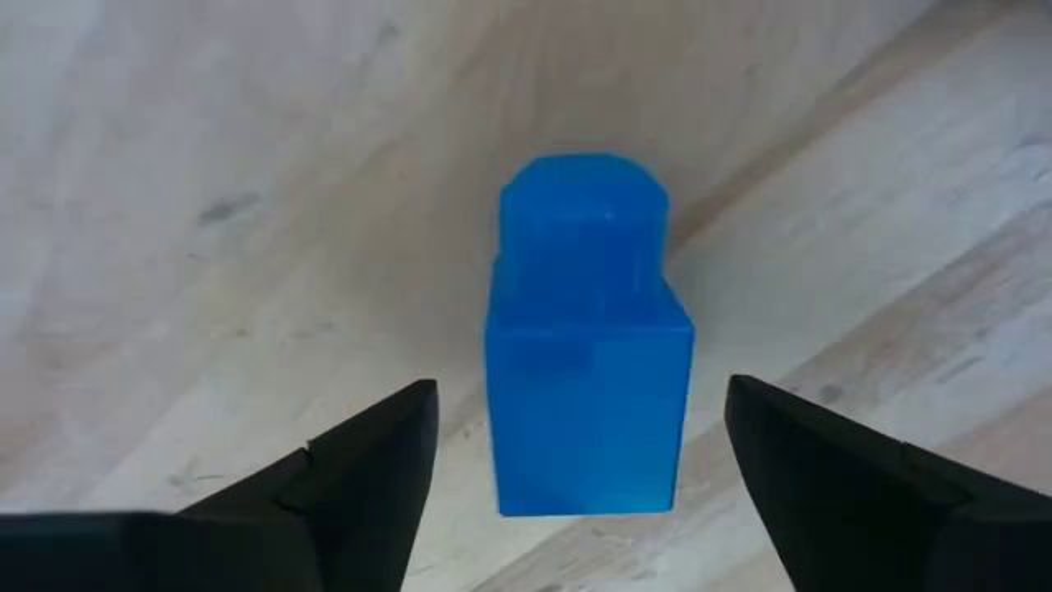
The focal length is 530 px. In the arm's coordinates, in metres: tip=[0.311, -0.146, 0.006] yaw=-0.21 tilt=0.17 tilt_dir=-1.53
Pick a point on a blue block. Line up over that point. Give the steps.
Blue block: at (585, 344)
Where the gripper would land: (579, 394)
Offset right in the image ≈ -0.003 m
Offset up in the image ≈ 0.028 m
Image right, in the arm's axes = (cos(yaw), sin(yaw)) = (cos(-0.21), sin(-0.21)) = (0.978, -0.208)
Image up, in the arm's axes = (-sin(yaw), cos(yaw)) = (0.208, 0.978)
Move = offset right × image right + offset up × image up = -0.003 × (0.978, -0.208) + 0.028 × (0.208, 0.978) = (0.003, 0.028) m
Target = tip + move = (0.311, -0.146) + (0.003, 0.028) = (0.314, -0.118) m
Distance to move = √(0.003² + 0.028²) = 0.028 m
Lined up to begin with (within 0.02 m)? 0.028 ≥ 0.02, so no
